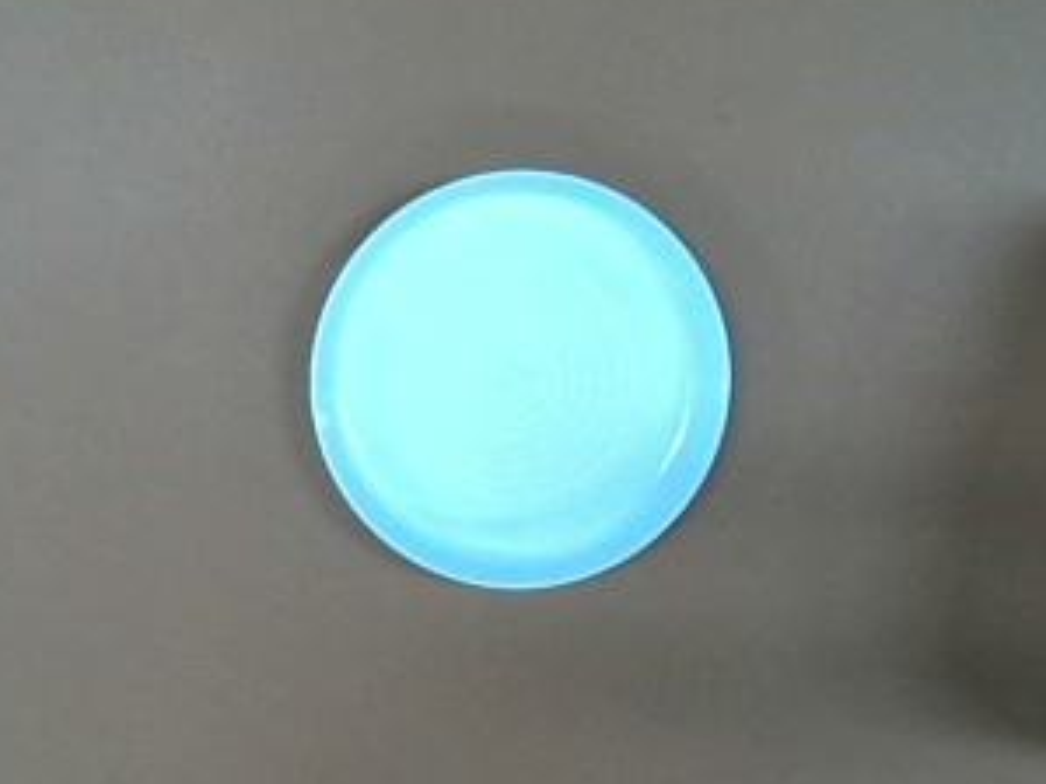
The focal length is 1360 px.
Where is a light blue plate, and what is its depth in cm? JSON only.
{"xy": [526, 341], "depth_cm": 61.1}
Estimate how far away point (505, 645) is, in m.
0.64
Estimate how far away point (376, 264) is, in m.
0.60
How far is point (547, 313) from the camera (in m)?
0.61
